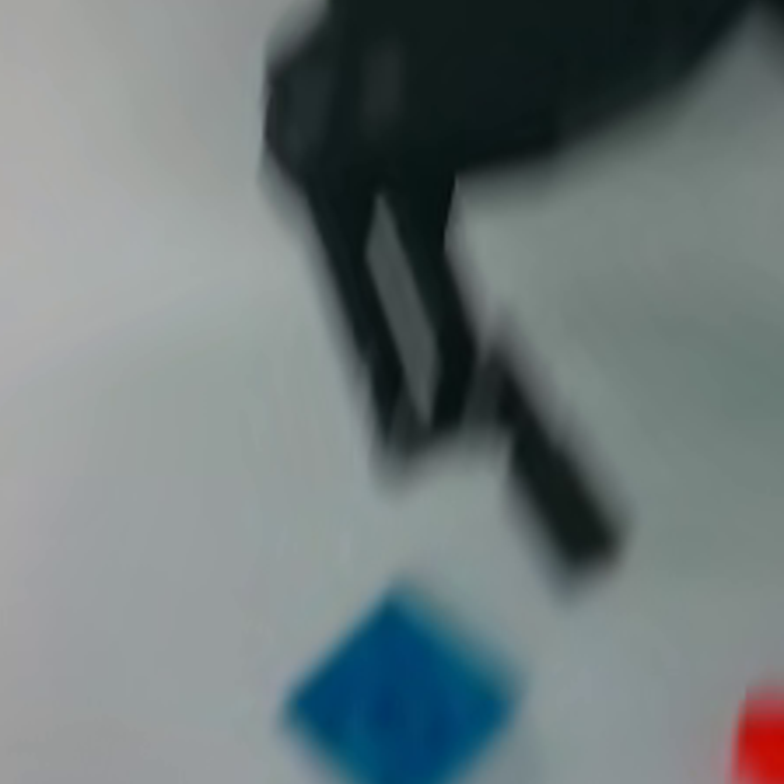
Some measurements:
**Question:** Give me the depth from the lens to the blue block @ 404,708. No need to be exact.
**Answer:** 16 inches

